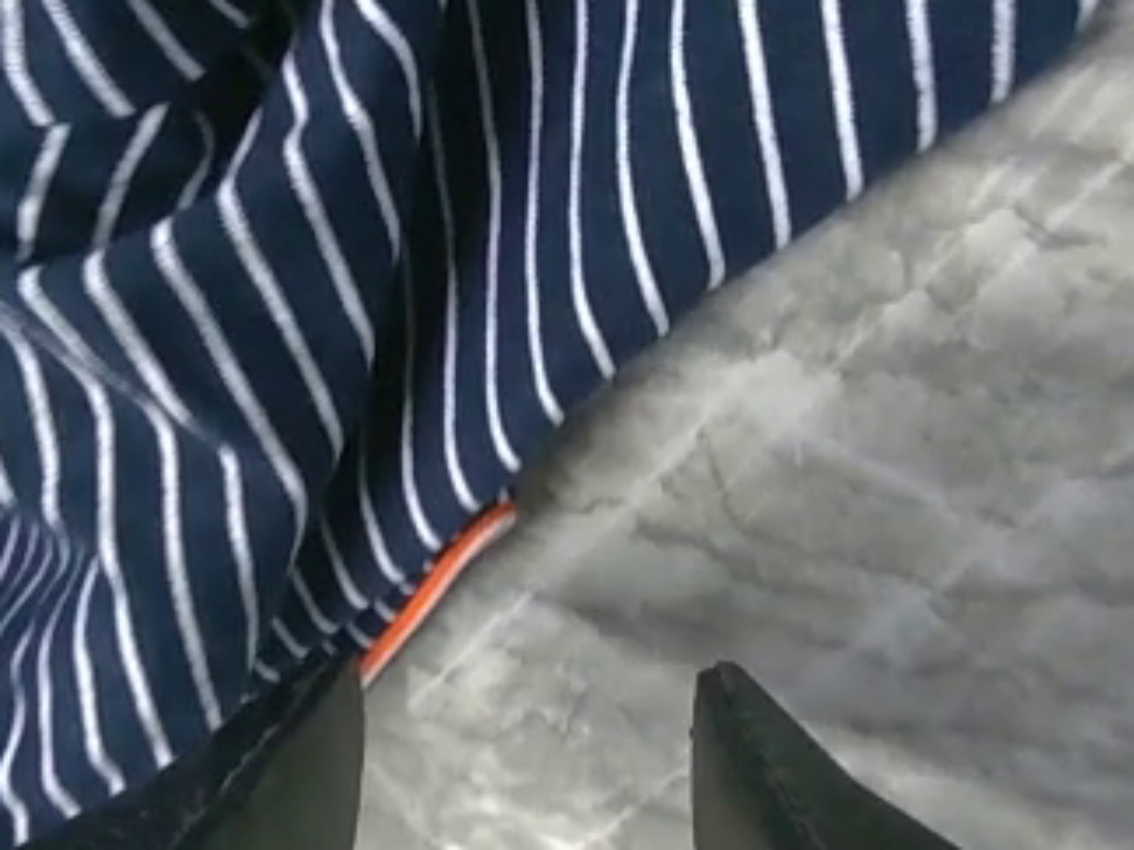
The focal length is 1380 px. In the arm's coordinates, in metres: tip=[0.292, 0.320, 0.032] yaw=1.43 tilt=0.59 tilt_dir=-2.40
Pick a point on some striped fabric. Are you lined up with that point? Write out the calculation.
Striped fabric: at (57, 166)
Spot straight below the gripper: (594, 609)
Gap right in the picture: about -0.034 m
Gap up in the picture: about 0.058 m
Picture right, in the arm's axes = (cos(yaw), sin(yaw)) = (cos(1.43), sin(1.43)) = (0.140, 0.990)
Picture up, in the arm's axes = (-sin(yaw), cos(yaw)) = (-0.990, 0.140)
Move = gap right * picture right + gap up * picture up = -0.034 * (0.140, 0.990) + 0.058 * (-0.990, 0.140) = (-0.062, -0.026) m
New position = tip + move = (0.292, 0.320) + (-0.062, -0.026) = (0.230, 0.294) m
Length of the move = sqrt((-0.062)^2 + (-0.026)^2) = 0.067 m
Lined up (within 0.02 m)? 0.067 >= 0.02, so no
